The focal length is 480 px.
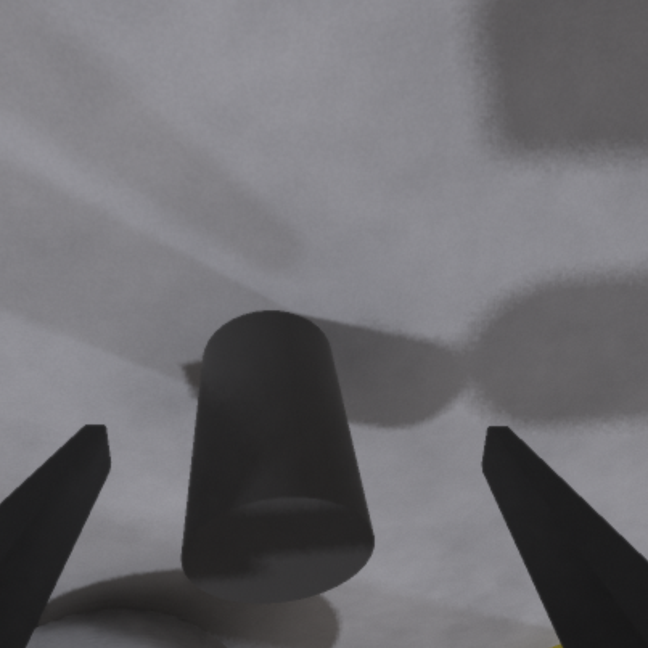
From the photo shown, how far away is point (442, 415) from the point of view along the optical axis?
178 millimetres

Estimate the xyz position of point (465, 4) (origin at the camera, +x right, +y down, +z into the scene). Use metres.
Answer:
(0.030, -0.068, 0.097)

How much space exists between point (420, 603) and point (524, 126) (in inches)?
9.60

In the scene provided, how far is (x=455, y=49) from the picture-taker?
10.2cm

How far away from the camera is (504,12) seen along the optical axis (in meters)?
0.099

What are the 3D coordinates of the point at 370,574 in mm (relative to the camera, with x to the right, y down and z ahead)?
(21, 117, 241)

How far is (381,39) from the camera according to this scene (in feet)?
0.324

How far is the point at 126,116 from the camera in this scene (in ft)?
0.331

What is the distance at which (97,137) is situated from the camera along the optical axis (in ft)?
0.337

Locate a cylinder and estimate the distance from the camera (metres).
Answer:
[272,467], 0.098 metres

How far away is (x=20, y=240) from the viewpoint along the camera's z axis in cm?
11.5

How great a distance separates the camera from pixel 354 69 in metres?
0.102

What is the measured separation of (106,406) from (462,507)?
15.1 centimetres
